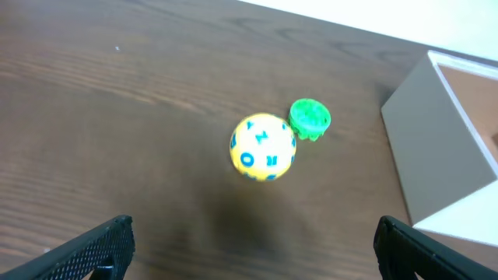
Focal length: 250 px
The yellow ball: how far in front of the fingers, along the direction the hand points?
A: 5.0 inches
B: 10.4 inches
A
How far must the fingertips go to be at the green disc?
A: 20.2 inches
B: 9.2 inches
B
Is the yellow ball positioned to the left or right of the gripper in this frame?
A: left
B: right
B
